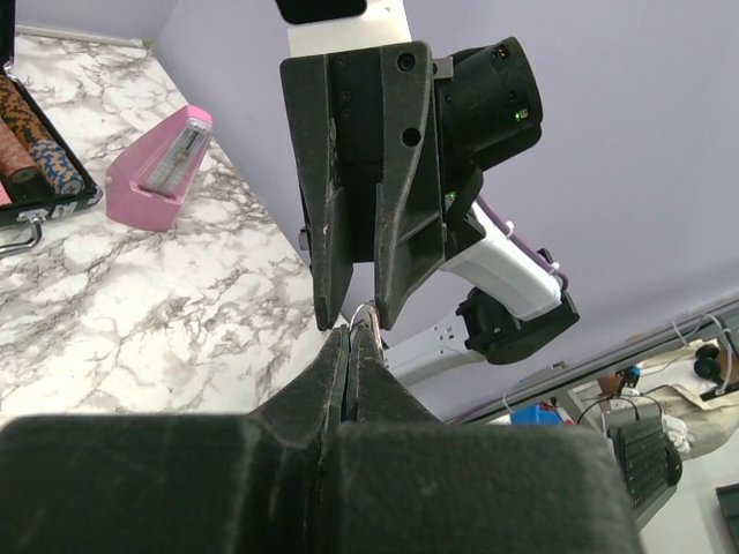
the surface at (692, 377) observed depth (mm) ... 1414
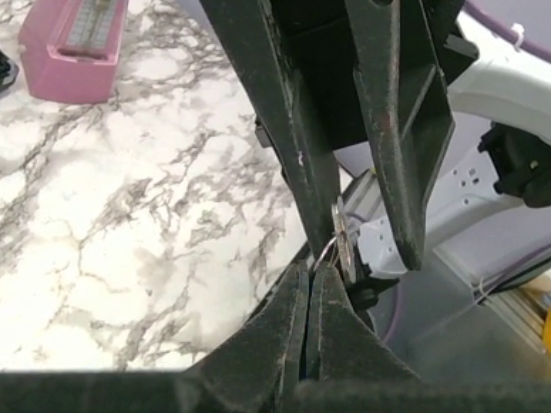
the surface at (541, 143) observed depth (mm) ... 460
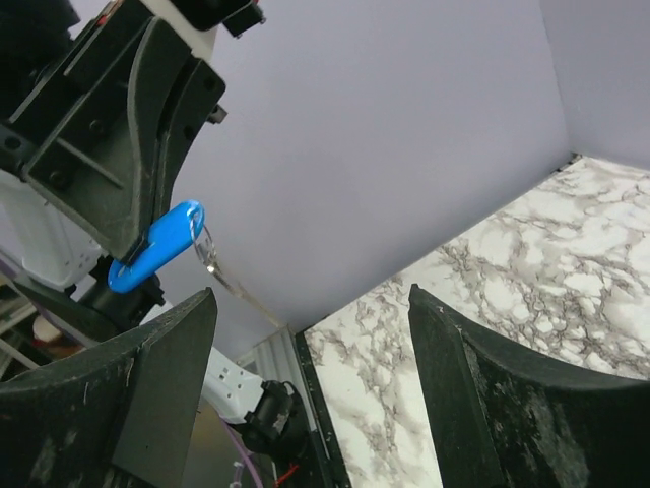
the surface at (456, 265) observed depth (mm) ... 782
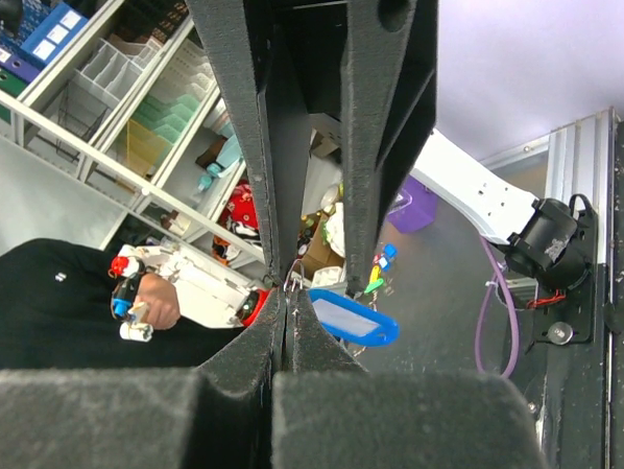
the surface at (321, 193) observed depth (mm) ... 3050
